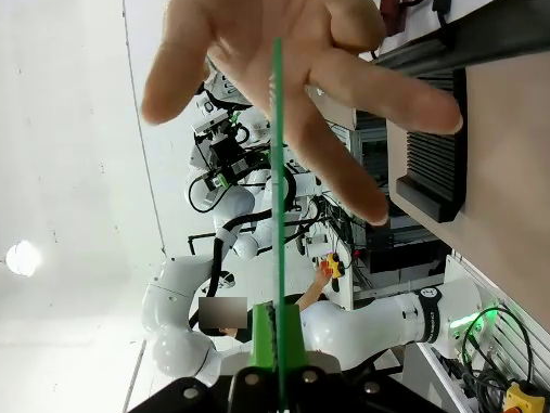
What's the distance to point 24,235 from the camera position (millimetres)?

4759 mm

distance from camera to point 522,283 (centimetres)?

43.7 cm

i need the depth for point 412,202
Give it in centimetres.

67.8 cm

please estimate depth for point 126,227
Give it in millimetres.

5029 mm

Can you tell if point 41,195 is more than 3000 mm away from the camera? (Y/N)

Y

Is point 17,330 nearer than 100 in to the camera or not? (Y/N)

N

